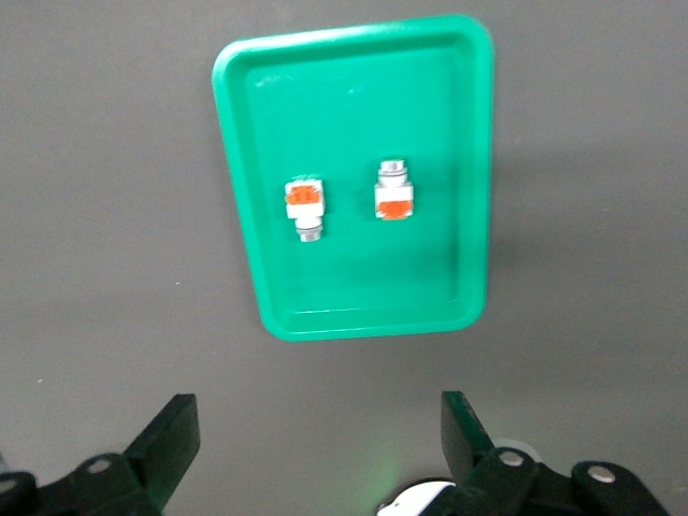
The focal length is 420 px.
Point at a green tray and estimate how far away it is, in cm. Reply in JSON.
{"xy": [318, 104], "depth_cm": 42.9}
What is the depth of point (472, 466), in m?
0.115
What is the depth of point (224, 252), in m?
0.500
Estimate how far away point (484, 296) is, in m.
0.481
